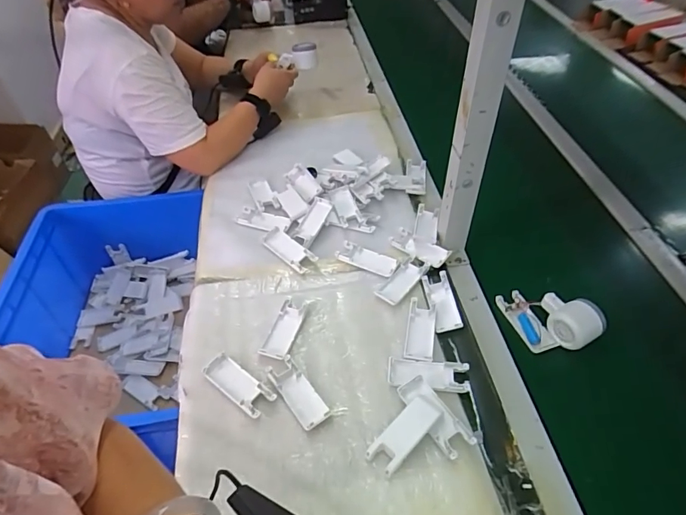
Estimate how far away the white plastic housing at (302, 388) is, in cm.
58.1
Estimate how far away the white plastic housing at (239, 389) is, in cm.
58.7
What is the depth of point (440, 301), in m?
0.672
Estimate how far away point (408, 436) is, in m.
0.532
